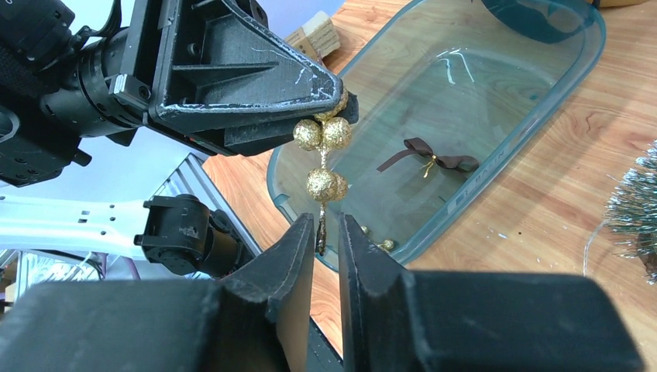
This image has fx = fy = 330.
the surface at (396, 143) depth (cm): 46
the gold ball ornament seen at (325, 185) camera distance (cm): 14
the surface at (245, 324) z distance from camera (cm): 4
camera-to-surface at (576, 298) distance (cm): 3
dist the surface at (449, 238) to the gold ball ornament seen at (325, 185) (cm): 27
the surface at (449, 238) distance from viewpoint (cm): 36
